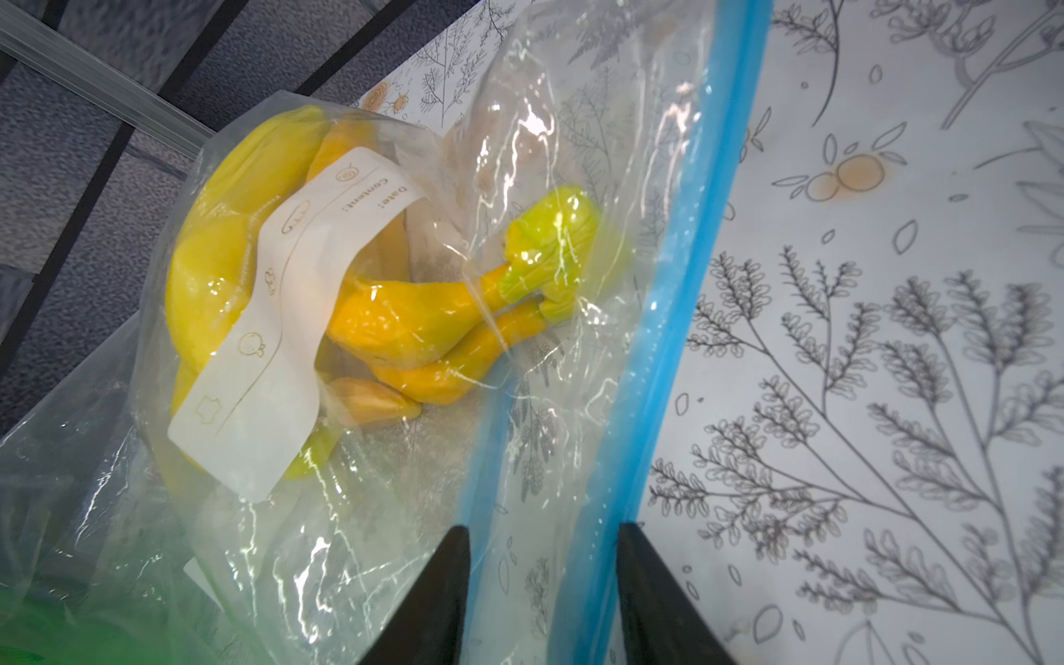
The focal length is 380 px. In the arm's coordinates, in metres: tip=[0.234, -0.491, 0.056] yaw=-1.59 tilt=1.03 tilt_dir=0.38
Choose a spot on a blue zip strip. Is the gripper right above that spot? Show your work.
Blue zip strip: at (582, 624)
Where the gripper would land: (601, 535)
Offset right in the picture ≈ -0.010 m
Offset up in the picture ≈ -0.024 m
Picture right, in the arm's axes = (cos(yaw), sin(yaw)) = (cos(-1.59), sin(-1.59)) = (-0.019, -1.000)
Picture up, in the arm's axes = (-sin(yaw), cos(yaw)) = (1.000, -0.019)
Move = offset right · picture right + offset up · picture up = -0.010 · (-0.019, -1.000) + (-0.024) · (1.000, -0.019) = (-0.024, 0.010) m
Target = tip + move = (0.234, -0.491) + (-0.024, 0.010) = (0.210, -0.481) m
Length of the move = √((-0.024)² + 0.010²) = 0.026 m
Lined up (within 0.02 m)? 0.026 ≥ 0.02, so no
